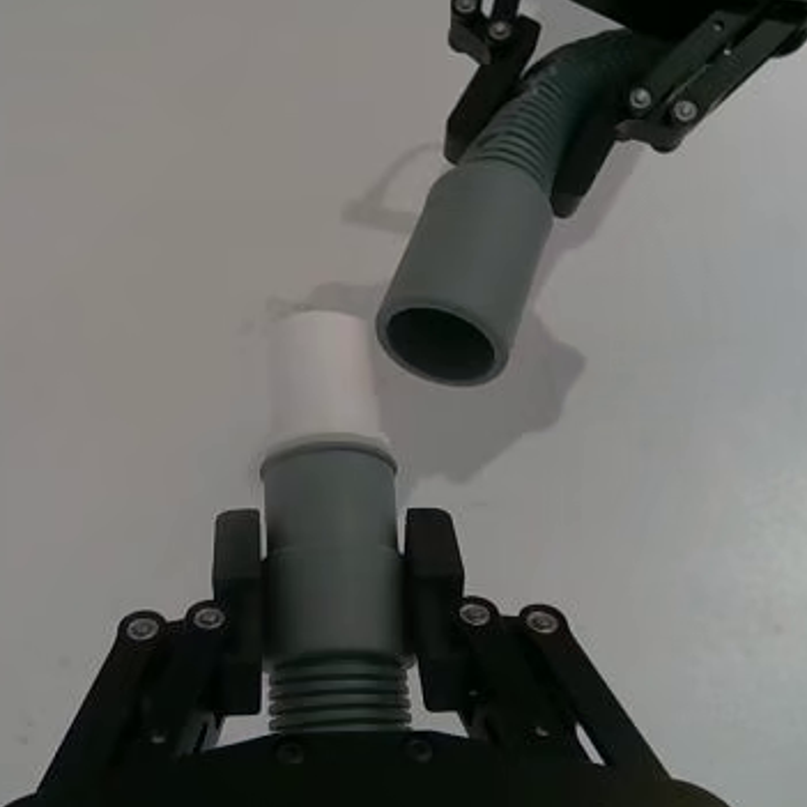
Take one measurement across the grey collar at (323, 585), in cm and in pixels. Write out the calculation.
True span ≈ 2.4 cm
Endpoints: (263, 585), (401, 585)
Span in the image = 401 − 263 = 138 px
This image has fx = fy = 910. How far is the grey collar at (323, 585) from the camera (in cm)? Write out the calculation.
Depth = focal length × true span / span in the image = 910 × 2.4 / 138 = 15.8 cm
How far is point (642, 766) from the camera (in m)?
0.125
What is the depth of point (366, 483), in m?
0.163
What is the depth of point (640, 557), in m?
0.274
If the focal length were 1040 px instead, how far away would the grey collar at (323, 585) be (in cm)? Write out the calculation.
Depth = focal length × true span / span in the image = 1040 × 2.4 / 138 = 18.1 cm
